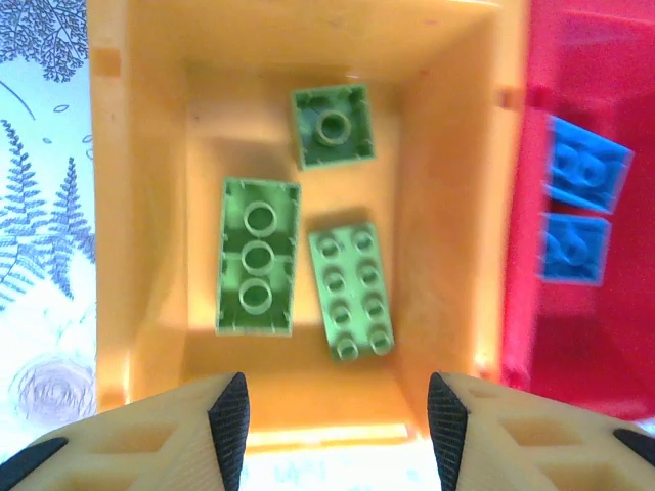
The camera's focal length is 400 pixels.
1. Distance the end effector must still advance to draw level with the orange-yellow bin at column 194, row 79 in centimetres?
11.4
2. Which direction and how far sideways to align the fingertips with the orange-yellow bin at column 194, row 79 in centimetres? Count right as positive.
-6.0
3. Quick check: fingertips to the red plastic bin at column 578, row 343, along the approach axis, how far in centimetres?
10.8
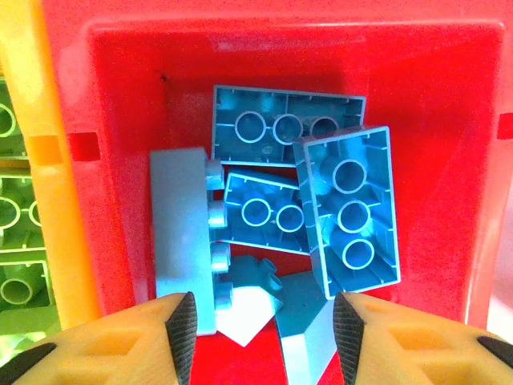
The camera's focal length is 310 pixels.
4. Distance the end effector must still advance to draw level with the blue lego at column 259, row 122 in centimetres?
6.0
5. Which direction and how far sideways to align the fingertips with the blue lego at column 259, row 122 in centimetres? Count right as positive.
-0.2
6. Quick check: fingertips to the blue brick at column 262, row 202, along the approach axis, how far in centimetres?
5.5
